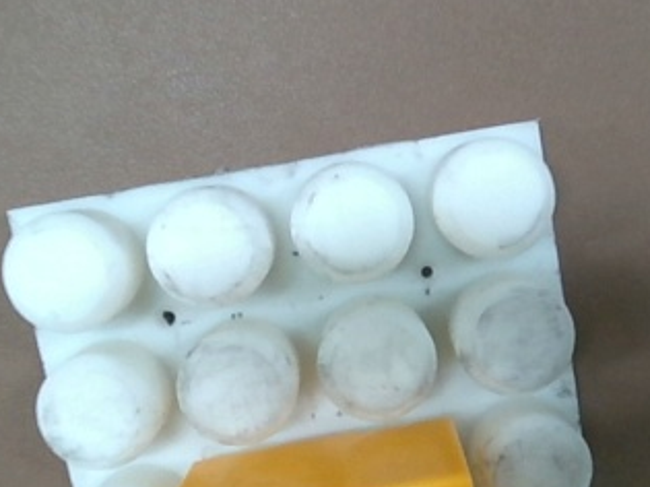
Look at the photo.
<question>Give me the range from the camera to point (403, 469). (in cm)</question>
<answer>16.2 cm</answer>
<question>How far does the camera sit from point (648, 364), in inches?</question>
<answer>7.8 in</answer>
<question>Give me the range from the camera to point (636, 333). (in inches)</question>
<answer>7.8 in</answer>
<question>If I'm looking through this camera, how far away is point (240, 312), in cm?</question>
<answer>19.1 cm</answer>
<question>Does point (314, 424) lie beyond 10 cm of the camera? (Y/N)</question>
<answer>Y</answer>
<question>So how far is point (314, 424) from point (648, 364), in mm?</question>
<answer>87 mm</answer>
